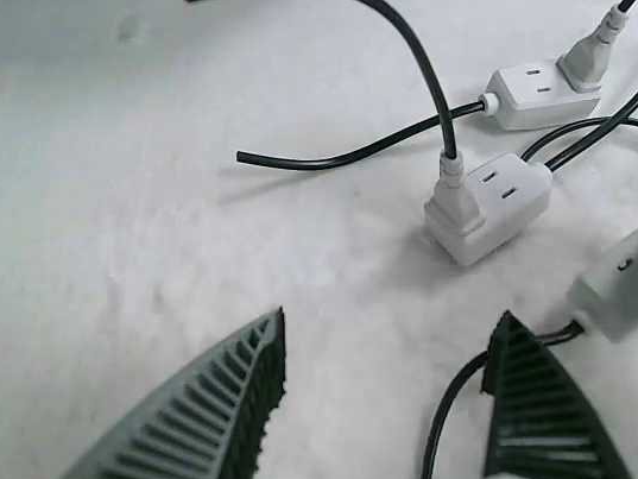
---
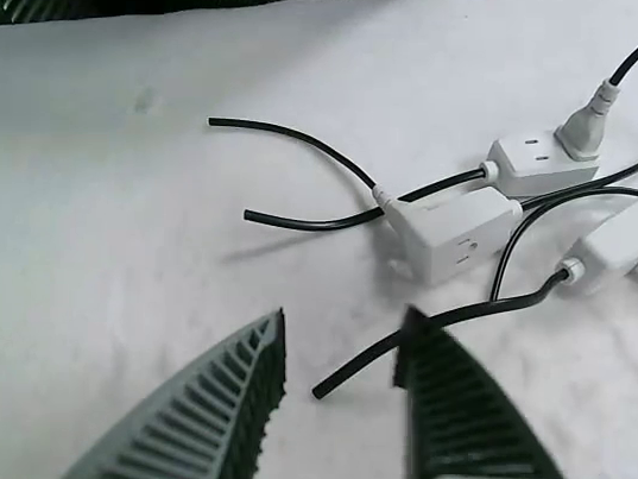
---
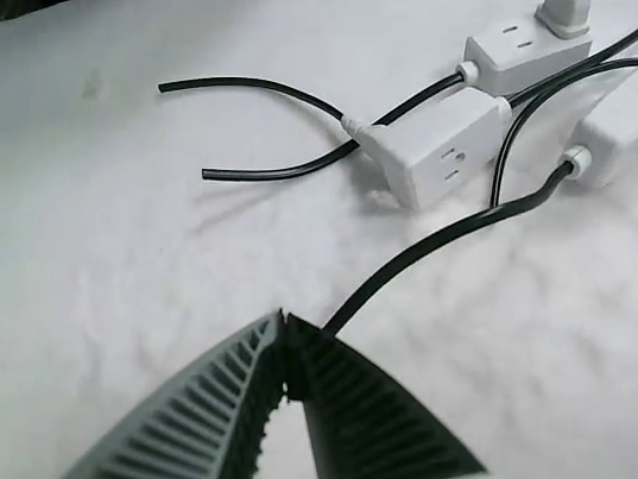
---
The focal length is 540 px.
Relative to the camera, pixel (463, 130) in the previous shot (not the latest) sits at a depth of 31 centimeters.
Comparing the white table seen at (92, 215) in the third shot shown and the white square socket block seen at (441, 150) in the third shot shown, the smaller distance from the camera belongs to the white square socket block.
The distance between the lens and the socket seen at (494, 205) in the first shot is 22 centimeters.
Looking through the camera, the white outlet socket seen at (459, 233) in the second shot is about 23 centimeters away.
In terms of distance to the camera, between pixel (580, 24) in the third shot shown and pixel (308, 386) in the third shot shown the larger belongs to pixel (580, 24) in the third shot shown.
